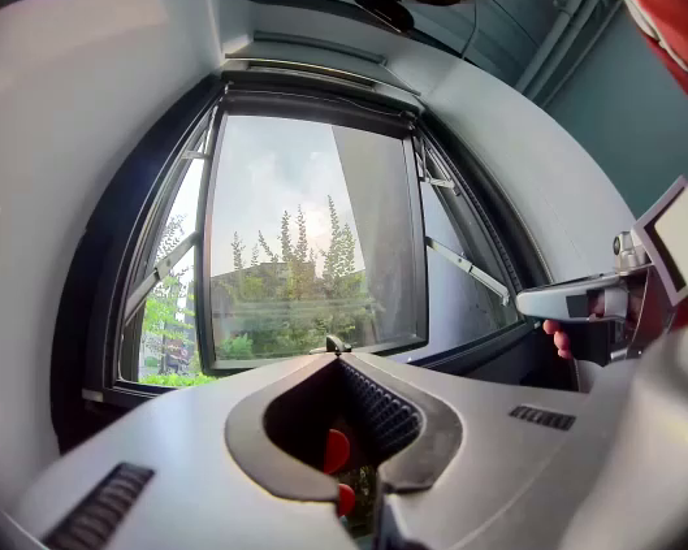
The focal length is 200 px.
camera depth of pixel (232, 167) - 47 centimetres
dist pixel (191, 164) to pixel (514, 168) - 80 centimetres
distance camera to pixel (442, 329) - 66 centimetres
